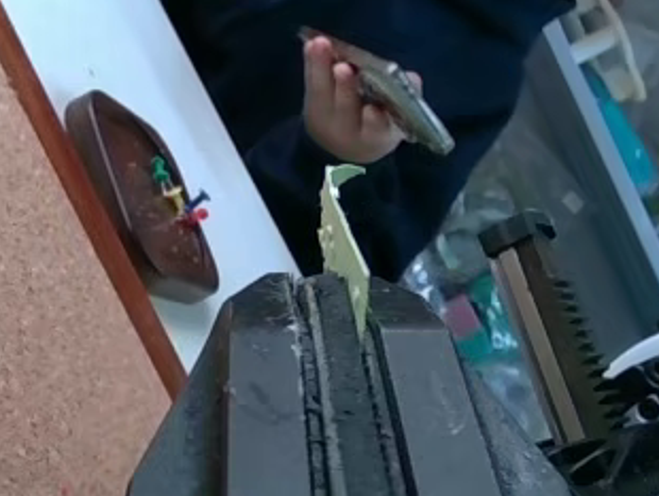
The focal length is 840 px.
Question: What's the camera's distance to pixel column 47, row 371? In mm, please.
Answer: 210 mm.

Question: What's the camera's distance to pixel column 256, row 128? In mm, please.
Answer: 739 mm.

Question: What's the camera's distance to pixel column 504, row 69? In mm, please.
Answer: 795 mm.

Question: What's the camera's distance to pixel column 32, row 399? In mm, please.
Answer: 198 mm.

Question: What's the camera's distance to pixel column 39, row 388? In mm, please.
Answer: 203 mm.

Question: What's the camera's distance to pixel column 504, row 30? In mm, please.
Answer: 781 mm.

